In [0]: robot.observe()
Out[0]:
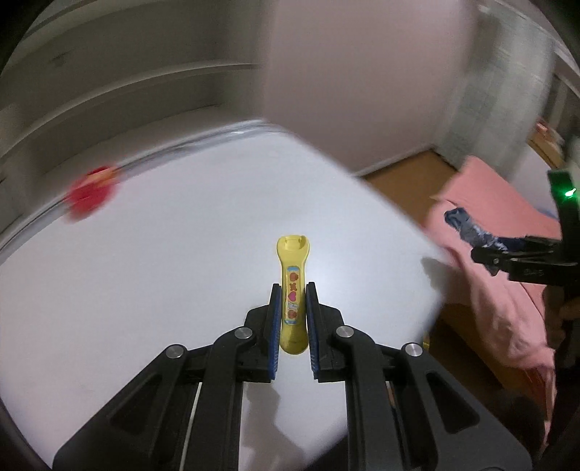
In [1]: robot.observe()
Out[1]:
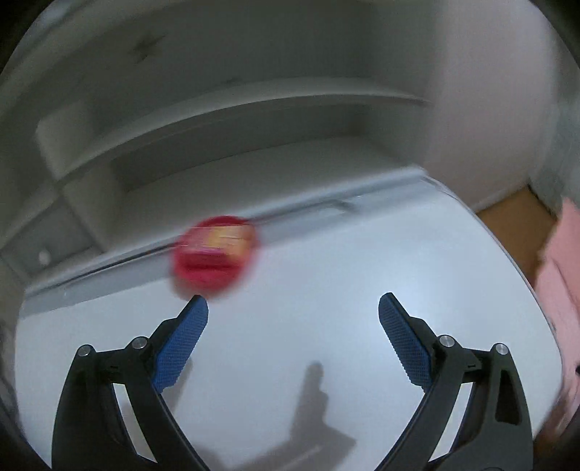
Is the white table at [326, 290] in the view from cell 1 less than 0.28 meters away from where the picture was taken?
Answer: Yes.
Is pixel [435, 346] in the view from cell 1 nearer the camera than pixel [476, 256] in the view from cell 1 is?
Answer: Yes.
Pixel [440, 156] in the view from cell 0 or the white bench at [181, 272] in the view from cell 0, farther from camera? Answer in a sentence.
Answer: Between pixel [440, 156] in the view from cell 0 and the white bench at [181, 272] in the view from cell 0, the one lying at greater depth is pixel [440, 156] in the view from cell 0.
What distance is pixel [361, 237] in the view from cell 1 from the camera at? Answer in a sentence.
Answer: The estimated depth of pixel [361, 237] in the view from cell 1 from the camera is 0.225 meters.
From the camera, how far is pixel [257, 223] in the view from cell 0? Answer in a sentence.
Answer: The z-distance from the camera to pixel [257, 223] in the view from cell 0 is 0.234 meters.
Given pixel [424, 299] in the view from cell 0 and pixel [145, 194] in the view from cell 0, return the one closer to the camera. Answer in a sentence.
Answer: Looking at pixel [424, 299] in the view from cell 0 and pixel [145, 194] in the view from cell 0, what sits nearer the lens is pixel [424, 299] in the view from cell 0.
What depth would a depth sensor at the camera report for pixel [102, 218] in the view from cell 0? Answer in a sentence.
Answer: Seen from the camera, pixel [102, 218] in the view from cell 0 lies at a depth of 0.200 meters.
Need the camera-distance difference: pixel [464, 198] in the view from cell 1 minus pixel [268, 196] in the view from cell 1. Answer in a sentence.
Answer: The difference in camera distance, pixel [464, 198] in the view from cell 1 minus pixel [268, 196] in the view from cell 1, is 0.620 meters.
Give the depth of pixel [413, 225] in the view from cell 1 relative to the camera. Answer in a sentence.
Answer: The distance between the camera and pixel [413, 225] in the view from cell 1 comes out to 0.234 meters.
